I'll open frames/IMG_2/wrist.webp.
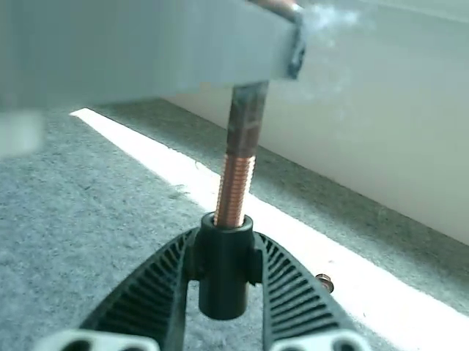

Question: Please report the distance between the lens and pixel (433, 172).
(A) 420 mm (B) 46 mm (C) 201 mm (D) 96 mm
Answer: (A) 420 mm

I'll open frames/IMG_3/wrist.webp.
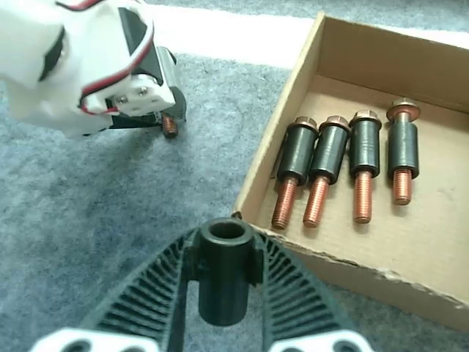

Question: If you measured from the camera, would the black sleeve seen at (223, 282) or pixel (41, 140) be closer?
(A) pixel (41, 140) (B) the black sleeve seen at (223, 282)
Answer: (B) the black sleeve seen at (223, 282)

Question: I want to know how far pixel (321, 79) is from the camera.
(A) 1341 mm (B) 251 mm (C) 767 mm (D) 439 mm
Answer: (B) 251 mm

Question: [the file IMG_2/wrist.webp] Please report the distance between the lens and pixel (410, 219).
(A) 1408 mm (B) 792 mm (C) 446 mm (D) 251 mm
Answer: (C) 446 mm

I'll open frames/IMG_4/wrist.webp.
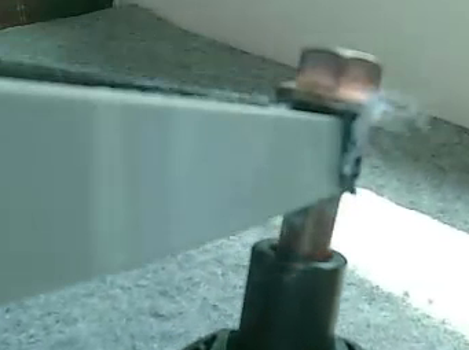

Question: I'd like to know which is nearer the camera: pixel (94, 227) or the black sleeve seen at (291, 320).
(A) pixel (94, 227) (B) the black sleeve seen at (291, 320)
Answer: (A) pixel (94, 227)

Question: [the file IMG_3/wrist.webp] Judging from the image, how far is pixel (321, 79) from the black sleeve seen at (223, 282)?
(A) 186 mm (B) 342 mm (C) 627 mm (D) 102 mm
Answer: (A) 186 mm

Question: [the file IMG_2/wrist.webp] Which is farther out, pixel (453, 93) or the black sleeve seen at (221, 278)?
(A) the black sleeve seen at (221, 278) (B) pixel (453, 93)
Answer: (B) pixel (453, 93)

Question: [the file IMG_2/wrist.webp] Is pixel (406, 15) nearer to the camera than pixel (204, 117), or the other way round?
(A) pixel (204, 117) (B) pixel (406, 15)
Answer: (B) pixel (406, 15)

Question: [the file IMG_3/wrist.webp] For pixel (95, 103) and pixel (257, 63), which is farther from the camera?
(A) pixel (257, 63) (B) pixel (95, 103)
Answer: (A) pixel (257, 63)

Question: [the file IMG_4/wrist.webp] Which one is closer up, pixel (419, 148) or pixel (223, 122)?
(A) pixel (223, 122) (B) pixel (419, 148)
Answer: (A) pixel (223, 122)

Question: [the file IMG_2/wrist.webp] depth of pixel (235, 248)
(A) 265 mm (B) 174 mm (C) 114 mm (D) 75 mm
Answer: (C) 114 mm

